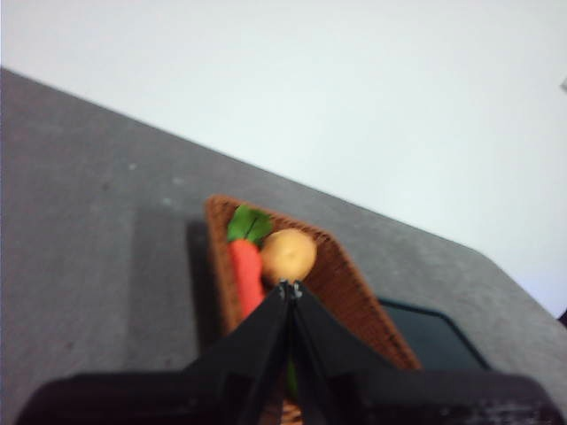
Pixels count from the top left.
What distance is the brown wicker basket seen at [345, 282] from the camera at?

19.0 in

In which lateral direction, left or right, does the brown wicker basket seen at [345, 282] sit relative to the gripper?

right

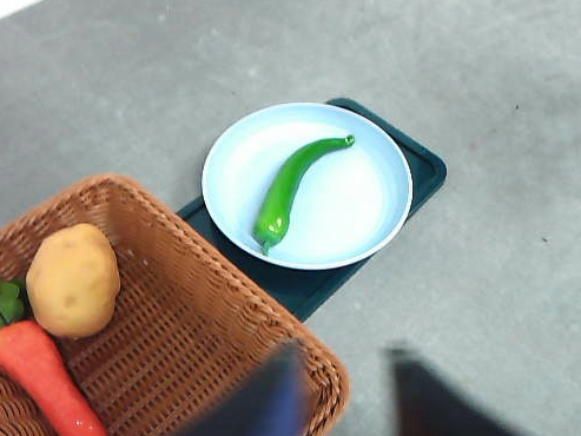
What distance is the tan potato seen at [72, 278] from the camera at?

15.6 in

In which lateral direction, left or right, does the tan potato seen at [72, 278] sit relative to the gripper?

left

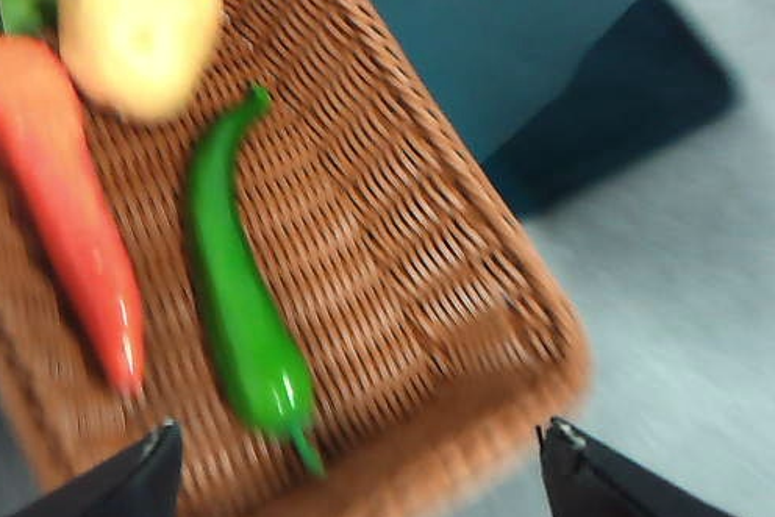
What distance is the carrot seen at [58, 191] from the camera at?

10.4 in

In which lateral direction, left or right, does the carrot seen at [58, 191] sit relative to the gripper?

left

